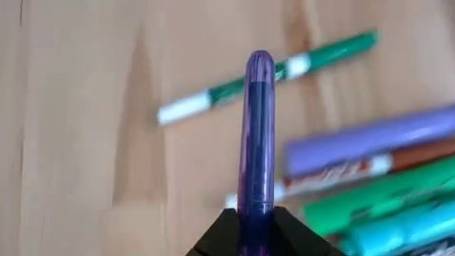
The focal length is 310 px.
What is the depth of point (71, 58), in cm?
19.0
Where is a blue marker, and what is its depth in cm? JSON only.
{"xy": [376, 240], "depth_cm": 15.0}
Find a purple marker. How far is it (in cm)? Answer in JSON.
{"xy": [355, 143], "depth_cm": 16.3}
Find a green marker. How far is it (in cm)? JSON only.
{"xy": [412, 187], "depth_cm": 15.6}
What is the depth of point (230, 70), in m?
0.188
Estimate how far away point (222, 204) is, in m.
0.170
